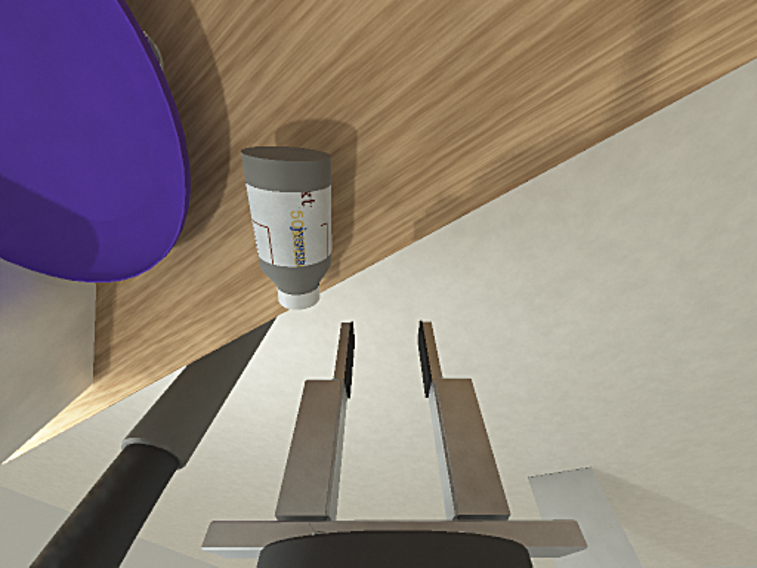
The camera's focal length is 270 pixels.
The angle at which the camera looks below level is 57°.
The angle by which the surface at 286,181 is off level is 16°.
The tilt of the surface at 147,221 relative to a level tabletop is 22°.
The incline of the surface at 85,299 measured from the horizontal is 90°.
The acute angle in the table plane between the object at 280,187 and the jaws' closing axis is 84°.
